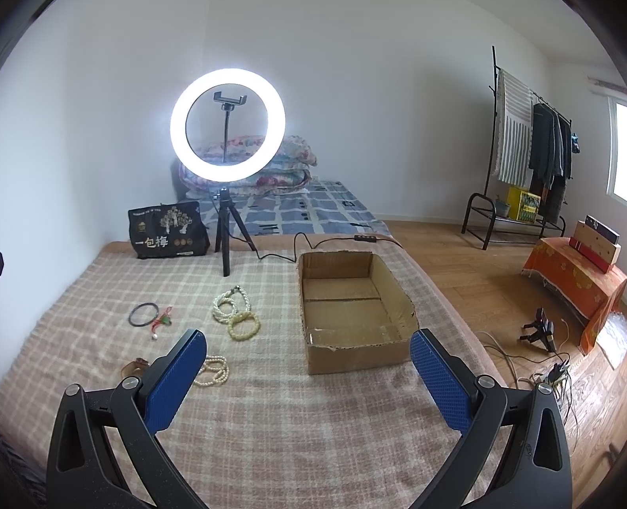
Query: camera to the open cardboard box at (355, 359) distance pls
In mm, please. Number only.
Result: 297
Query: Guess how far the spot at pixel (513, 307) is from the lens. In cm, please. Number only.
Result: 91.6
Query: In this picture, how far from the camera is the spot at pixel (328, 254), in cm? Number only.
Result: 51.4
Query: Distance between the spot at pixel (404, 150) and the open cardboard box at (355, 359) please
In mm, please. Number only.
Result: 1793
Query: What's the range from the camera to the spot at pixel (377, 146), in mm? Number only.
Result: 1656
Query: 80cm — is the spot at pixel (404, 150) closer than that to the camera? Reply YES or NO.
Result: NO
